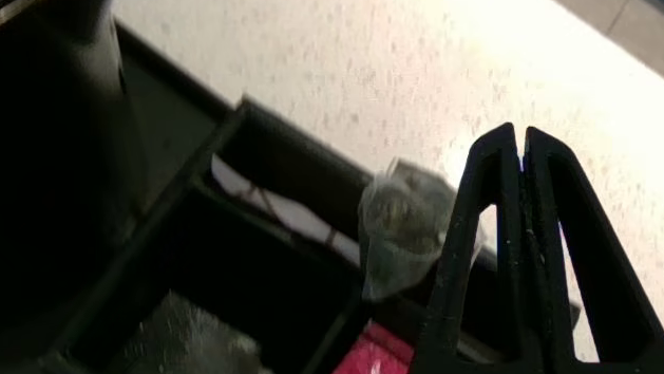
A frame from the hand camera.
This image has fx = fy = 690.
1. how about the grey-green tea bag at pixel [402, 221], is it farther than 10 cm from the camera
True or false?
True.
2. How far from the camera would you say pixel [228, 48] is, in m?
0.412 m.
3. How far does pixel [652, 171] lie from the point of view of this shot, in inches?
16.0 in.
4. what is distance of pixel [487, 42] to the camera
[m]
0.440 m.
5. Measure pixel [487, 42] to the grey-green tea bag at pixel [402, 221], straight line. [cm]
23.4 cm.
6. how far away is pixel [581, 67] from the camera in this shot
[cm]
44.1 cm.
